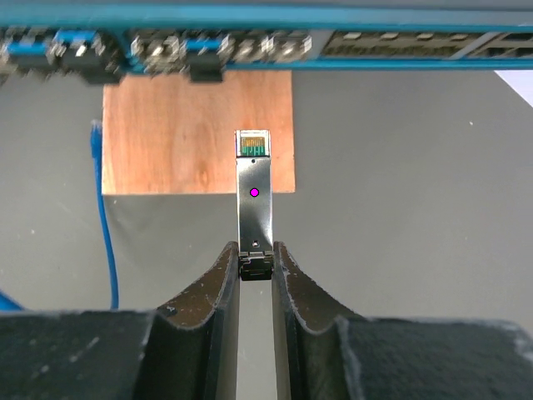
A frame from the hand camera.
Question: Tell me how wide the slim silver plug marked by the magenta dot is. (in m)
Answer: The physical width of the slim silver plug marked by the magenta dot comes out to 0.013 m.

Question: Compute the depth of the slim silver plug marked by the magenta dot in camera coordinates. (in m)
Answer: The photo places the slim silver plug marked by the magenta dot at a depth of 0.127 m.

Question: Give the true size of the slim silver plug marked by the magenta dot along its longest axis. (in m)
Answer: The maximum extent of the slim silver plug marked by the magenta dot is roughly 0.059 m.

